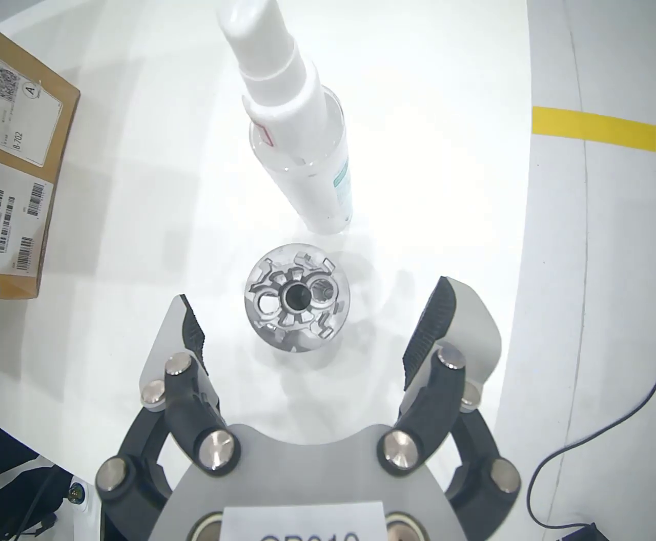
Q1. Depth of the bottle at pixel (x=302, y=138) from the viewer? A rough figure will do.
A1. Approx. 8 centimetres.

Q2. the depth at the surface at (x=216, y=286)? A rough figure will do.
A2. Approx. 20 centimetres.

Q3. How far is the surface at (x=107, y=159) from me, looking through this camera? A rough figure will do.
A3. Approx. 23 centimetres.

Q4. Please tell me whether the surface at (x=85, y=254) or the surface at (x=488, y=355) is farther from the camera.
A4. The surface at (x=85, y=254).

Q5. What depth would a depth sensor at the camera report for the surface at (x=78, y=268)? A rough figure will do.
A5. Approx. 23 centimetres.

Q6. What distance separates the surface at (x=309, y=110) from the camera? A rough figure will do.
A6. Approx. 8 centimetres.

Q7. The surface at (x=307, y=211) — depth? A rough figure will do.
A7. Approx. 14 centimetres.

